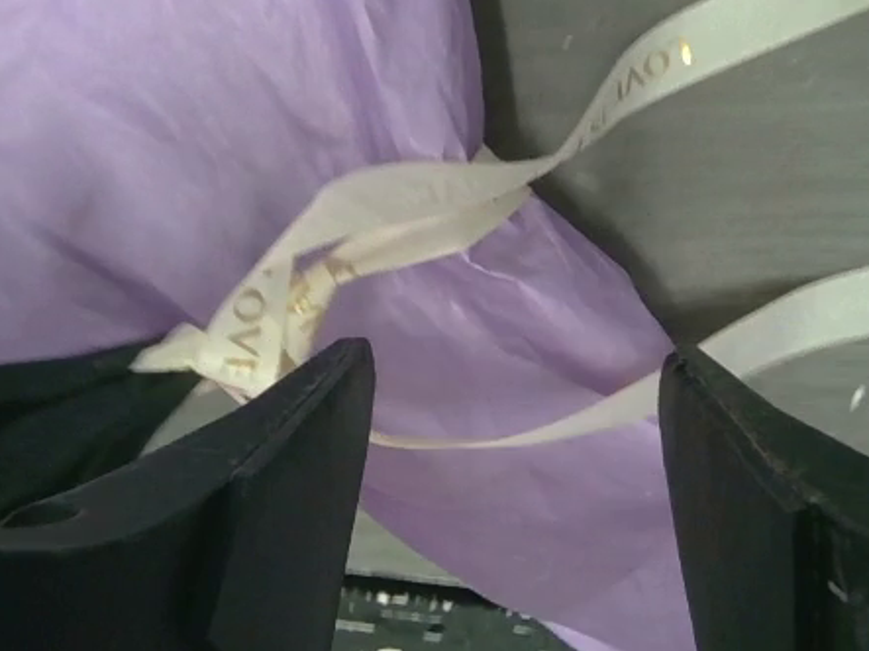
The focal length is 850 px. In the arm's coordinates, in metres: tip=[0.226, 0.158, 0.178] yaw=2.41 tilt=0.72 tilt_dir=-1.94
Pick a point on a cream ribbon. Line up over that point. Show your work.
Cream ribbon: pixel (401, 212)
Going straight down, the gripper lands at: (657, 214)
Error right in the picture ≈ -0.068 m
Error up in the picture ≈ 0.007 m
Picture right, in the arm's axes = (cos(yaw), sin(yaw)) = (cos(2.41), sin(2.41)) = (-0.744, 0.668)
Picture up, in the arm's axes = (-sin(yaw), cos(yaw)) = (-0.668, -0.744)
Move = error right × picture right + error up × picture up = -0.068 × (-0.744, 0.668) + 0.007 × (-0.668, -0.744) = (0.046, -0.051) m
New position = tip + move = (0.226, 0.158) + (0.046, -0.051) = (0.272, 0.107) m
Distance to move = √(0.046² + (-0.051)²) = 0.069 m
Lined up to begin with (within 0.02 m)? 0.069 ≥ 0.02, so no
